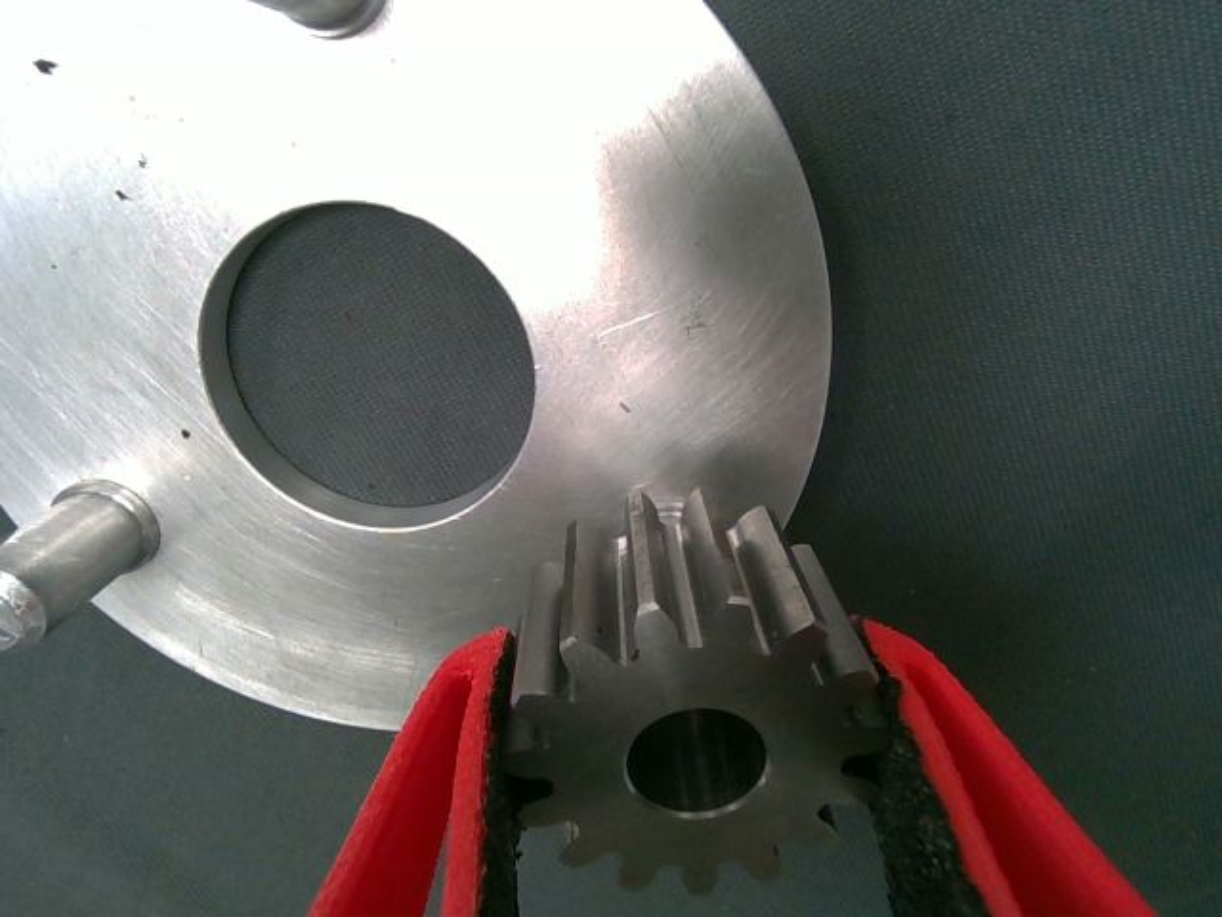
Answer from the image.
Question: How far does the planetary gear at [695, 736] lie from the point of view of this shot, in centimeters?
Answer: Close to 8.7 centimeters.

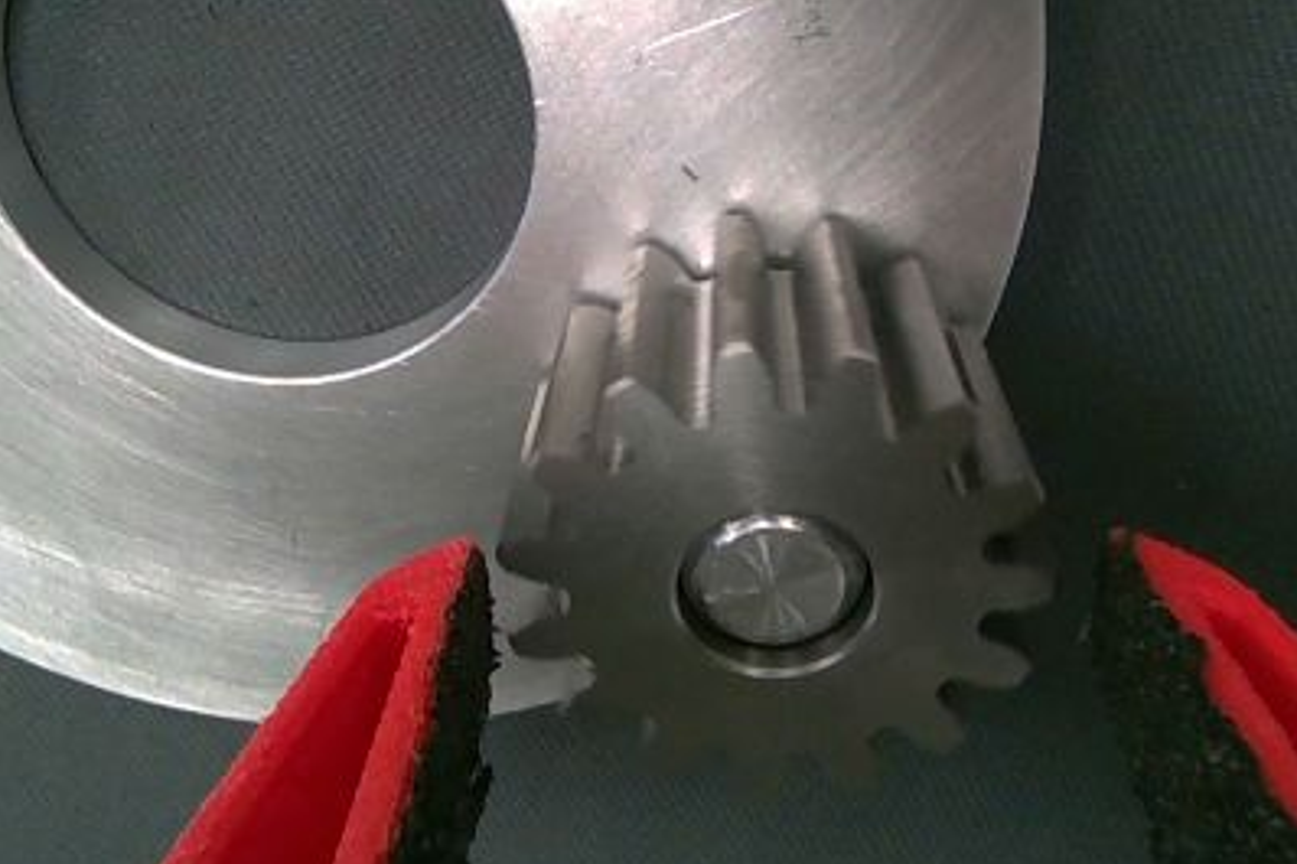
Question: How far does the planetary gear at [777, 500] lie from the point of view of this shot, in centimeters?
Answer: Close to 8.9 centimeters.

